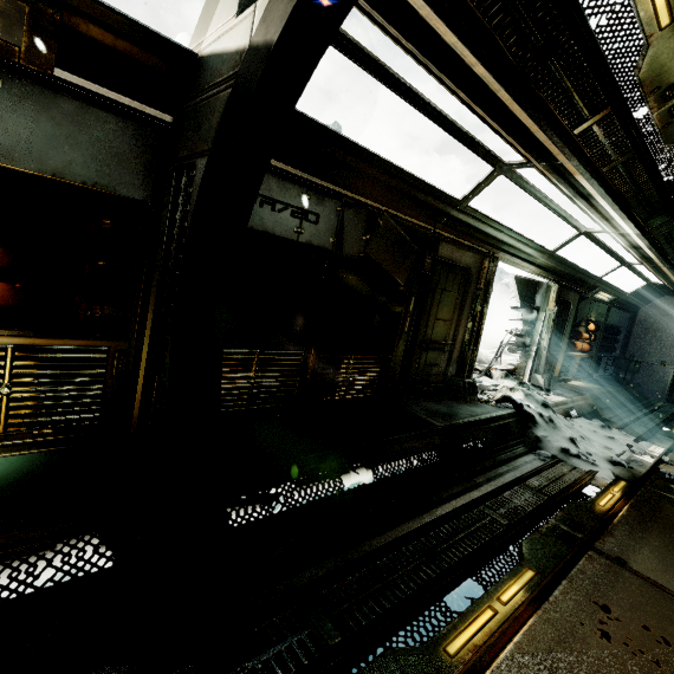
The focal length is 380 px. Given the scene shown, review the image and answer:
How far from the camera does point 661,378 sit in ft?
47.4

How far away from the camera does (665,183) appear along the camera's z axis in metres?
5.06

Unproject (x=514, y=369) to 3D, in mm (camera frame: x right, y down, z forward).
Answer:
(5101, 893, 10737)

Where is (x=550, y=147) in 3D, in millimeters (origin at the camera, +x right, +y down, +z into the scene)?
(2329, -2073, 3971)

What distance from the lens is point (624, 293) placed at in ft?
40.2

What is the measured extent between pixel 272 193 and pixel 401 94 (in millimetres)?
1554

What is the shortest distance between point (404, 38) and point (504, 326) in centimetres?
2154

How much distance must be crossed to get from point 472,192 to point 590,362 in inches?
426

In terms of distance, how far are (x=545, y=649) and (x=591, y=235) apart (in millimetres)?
7402

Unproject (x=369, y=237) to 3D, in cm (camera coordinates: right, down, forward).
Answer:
(43, -129, 478)

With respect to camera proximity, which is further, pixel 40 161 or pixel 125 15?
pixel 40 161

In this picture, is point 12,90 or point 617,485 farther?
point 617,485

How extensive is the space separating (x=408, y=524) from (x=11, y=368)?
11.9 ft

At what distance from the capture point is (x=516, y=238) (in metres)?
6.61

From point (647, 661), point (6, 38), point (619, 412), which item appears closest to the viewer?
point (6, 38)

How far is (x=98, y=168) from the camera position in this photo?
287 cm

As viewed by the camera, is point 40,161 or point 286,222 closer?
point 40,161

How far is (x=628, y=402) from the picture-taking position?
12.4 metres

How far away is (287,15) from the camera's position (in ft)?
5.99

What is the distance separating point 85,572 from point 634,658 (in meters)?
3.78

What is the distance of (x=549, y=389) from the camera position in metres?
9.44

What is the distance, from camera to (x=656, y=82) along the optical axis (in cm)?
328

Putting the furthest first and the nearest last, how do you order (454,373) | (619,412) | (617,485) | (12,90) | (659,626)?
(619,412) > (454,373) > (617,485) > (659,626) > (12,90)
